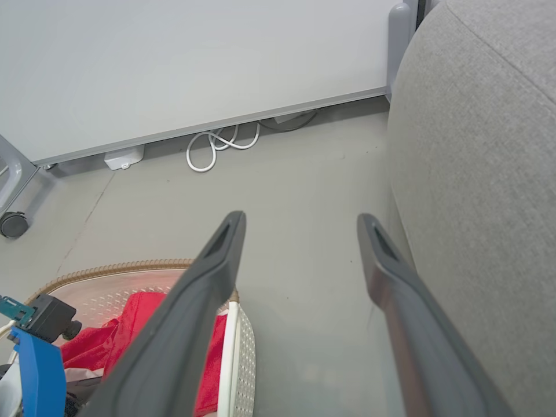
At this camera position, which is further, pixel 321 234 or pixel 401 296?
pixel 321 234

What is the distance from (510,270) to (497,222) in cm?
2.7

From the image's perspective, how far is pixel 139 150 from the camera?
79.7cm

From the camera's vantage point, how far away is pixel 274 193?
1.983 ft

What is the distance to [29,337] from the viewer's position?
0.234m

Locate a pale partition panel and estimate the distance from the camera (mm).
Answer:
(167,69), 592 mm

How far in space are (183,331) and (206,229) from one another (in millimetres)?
535

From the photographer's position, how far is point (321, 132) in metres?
0.696

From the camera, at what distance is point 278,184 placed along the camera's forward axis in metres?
0.619

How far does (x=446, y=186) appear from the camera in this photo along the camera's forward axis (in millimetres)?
204

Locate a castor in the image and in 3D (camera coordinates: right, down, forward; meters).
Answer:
[11,225], at (-0.632, 0.040, 0.697)

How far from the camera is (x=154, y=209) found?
2.164ft

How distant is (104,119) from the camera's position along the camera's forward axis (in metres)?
0.678

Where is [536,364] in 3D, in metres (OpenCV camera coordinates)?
(0.123, 0.075, 0.119)

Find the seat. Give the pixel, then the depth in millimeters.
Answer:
(543, 174), 125 millimeters

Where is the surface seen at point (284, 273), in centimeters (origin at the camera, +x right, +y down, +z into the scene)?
(1.0, 11.0, 48.5)

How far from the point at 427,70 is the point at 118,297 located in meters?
0.466

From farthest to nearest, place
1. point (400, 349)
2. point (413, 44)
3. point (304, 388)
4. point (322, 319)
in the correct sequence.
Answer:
1. point (322, 319)
2. point (304, 388)
3. point (413, 44)
4. point (400, 349)

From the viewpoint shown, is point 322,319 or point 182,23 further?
point 182,23

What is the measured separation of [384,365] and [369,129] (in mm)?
508
